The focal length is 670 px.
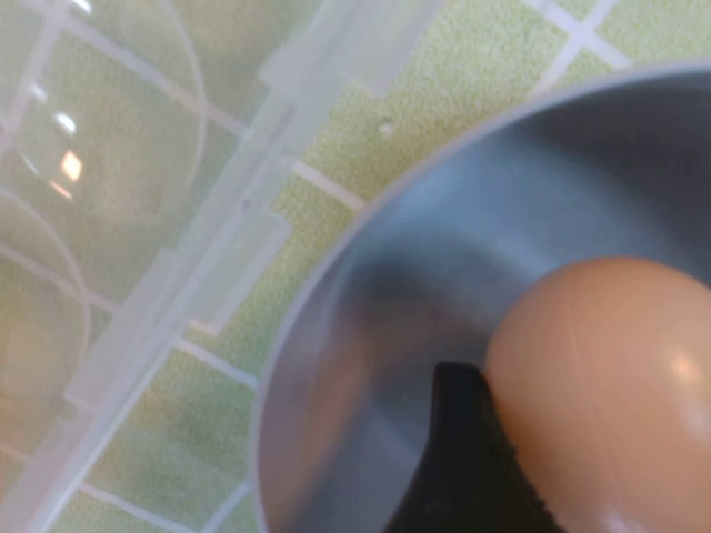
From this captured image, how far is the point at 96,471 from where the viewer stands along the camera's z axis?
17.5cm

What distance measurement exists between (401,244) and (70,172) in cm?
7.2

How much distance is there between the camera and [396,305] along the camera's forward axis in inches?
6.01

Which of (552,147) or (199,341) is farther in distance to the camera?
(199,341)

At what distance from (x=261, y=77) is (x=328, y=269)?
0.043 m

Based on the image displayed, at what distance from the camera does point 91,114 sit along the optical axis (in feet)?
0.455

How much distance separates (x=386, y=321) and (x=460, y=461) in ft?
0.250

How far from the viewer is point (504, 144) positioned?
13.7 cm

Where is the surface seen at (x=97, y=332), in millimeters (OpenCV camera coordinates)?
(-61, 14, 159)

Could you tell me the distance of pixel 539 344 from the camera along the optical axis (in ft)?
0.347

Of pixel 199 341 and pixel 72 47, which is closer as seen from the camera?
pixel 72 47

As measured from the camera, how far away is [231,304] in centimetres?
15.4

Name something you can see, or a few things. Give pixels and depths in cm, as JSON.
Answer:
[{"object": "bowl", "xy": [356, 323], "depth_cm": 15.5}, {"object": "peach-orange egg", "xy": [604, 389], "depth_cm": 9.9}]

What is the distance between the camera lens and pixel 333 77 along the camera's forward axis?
135 millimetres

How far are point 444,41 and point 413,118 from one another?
0.016 metres

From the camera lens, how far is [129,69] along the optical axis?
134 millimetres

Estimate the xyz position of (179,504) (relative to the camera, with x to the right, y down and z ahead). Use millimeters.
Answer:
(-47, 61, 178)

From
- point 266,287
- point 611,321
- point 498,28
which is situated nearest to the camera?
point 611,321
